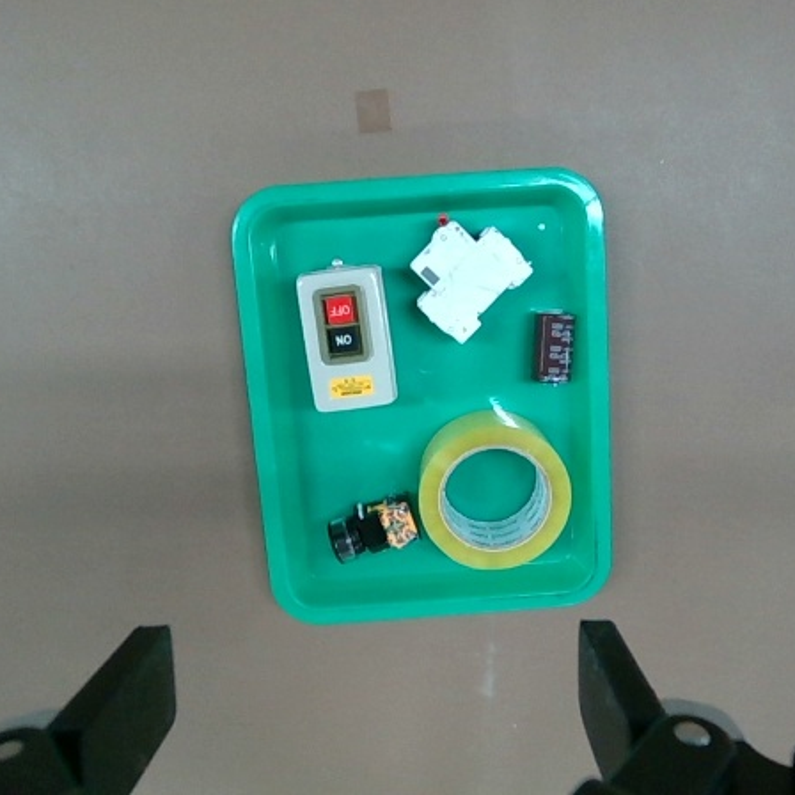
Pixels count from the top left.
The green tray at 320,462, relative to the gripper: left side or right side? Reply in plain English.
Hmm, left.
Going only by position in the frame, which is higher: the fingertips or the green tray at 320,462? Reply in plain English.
In the frame, the green tray at 320,462 appears higher than the fingertips.
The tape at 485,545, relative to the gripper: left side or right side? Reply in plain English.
Hmm, right.
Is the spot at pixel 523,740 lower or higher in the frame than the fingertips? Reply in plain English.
In the frame, the spot at pixel 523,740 appears lower than the fingertips.
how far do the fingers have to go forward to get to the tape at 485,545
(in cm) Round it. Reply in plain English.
The tape at 485,545 is 34cm ahead.
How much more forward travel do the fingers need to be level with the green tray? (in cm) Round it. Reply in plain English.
Looks like 37cm.
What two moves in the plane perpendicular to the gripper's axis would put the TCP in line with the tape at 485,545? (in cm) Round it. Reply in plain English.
Shift 6cm to the right and 9cm down.
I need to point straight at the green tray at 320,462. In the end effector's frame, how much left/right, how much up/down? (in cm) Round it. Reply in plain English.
Shift 7cm to the left and 4cm down.
